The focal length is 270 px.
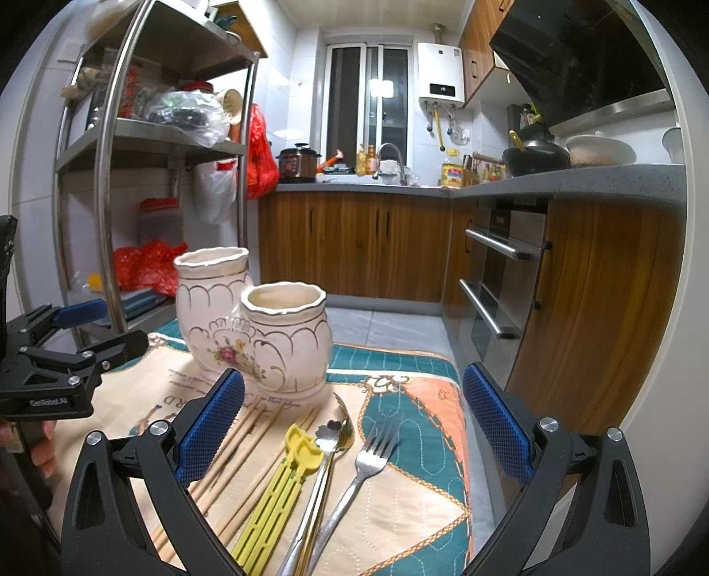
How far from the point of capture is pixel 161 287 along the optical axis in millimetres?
540

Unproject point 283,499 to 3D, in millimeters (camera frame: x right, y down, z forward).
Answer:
(-48, 139, 141)

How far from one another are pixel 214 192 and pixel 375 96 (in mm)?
1749

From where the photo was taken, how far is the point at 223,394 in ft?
0.290

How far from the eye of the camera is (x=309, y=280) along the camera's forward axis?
5.729ft

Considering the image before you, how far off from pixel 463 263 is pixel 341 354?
3.403 feet

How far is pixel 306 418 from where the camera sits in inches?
8.97

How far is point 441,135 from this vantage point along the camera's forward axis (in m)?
1.776

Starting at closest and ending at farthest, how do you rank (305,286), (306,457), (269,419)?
1. (306,457)
2. (269,419)
3. (305,286)

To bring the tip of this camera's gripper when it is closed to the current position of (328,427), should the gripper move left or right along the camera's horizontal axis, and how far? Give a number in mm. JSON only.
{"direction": "left", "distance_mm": 24}

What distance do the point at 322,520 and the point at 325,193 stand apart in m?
1.607

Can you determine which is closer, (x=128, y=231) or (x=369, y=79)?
(x=128, y=231)

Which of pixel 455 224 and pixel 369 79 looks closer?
pixel 455 224

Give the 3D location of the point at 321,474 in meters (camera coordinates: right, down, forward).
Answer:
(-0.025, 0.134, 0.168)

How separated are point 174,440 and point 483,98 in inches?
83.50

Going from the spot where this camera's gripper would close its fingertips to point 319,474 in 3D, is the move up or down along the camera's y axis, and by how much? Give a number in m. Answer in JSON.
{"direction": "down", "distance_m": 0.098}

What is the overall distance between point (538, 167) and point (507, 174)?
2.660ft

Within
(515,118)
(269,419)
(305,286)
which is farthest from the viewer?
(515,118)

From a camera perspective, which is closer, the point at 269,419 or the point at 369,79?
the point at 269,419

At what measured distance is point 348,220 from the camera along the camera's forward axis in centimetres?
158.4

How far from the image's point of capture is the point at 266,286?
10.85 inches

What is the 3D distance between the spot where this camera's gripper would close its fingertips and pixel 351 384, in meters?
0.163

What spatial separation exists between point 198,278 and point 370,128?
223.5 centimetres

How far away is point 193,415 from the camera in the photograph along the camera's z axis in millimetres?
71

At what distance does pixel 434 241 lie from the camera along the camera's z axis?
1.547m

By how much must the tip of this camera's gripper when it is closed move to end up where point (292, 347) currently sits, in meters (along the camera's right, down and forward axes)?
(-0.055, 0.009, 0.095)

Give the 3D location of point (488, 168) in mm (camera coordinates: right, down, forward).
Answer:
(880, -826, 1521)
